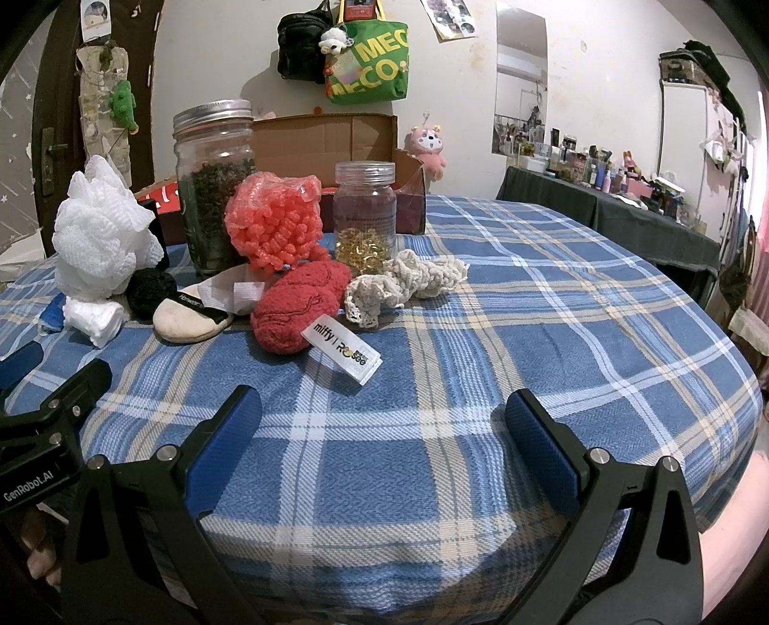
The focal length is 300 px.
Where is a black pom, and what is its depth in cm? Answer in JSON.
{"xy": [151, 292], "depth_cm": 14.4}
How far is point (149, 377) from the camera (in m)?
0.108
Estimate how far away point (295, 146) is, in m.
0.447
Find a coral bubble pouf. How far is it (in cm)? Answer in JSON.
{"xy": [273, 221], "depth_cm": 12.8}
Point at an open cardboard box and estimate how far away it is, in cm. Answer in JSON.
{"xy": [327, 143], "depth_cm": 45.0}
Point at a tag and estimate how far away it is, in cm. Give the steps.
Location: (344, 349)
Edge pixels: (332, 359), (353, 333)
Apparent size = √((353 − 332)² + (359 − 333)²) = 33 px
Real size ≈ 1.3 cm
Distance from the camera = focal length × real size ÷ apparent size = 300 × 1.3 ÷ 33 = 11.8 cm
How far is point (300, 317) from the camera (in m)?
0.122
